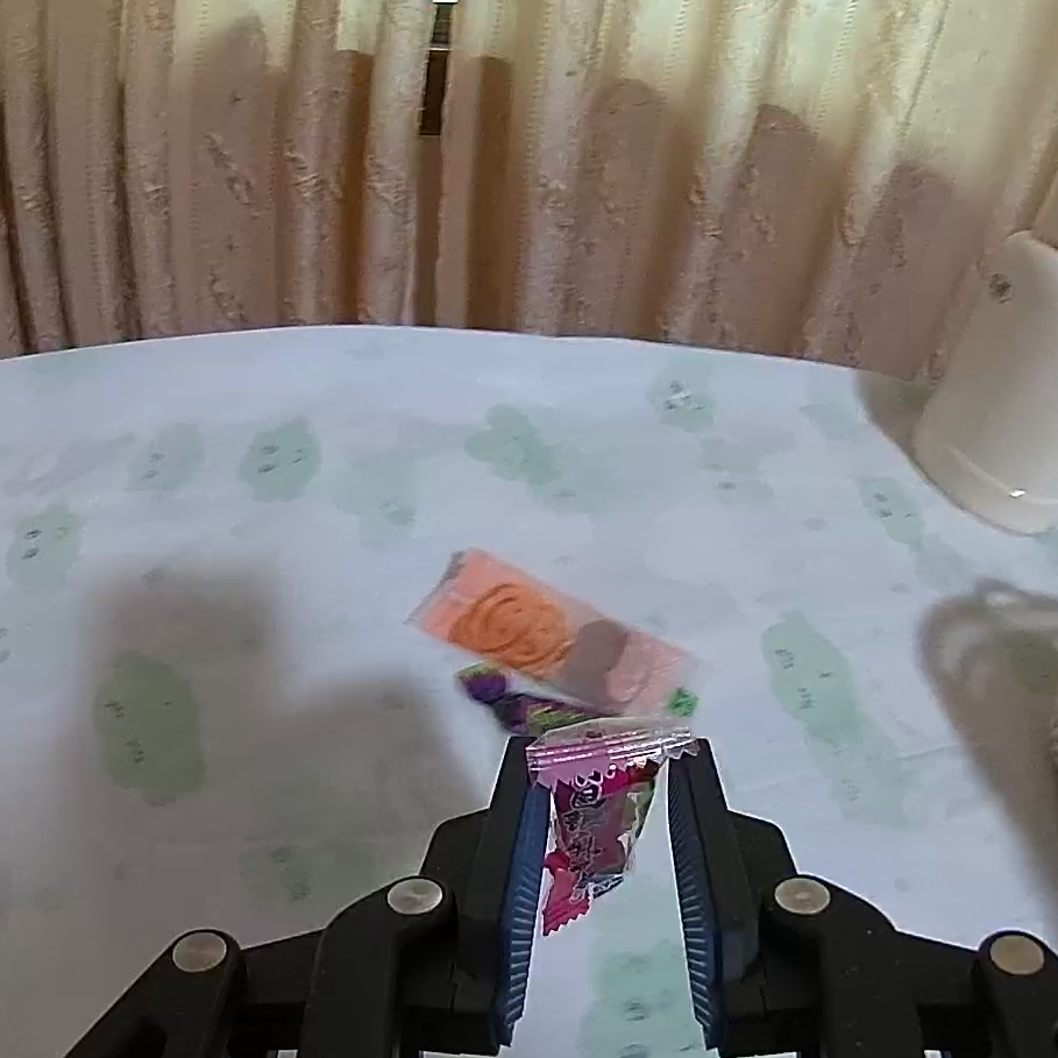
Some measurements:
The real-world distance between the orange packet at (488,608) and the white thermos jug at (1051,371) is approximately 35.6 cm.
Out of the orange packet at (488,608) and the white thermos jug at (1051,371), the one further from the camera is the white thermos jug.
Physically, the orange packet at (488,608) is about 10.8 cm in length.
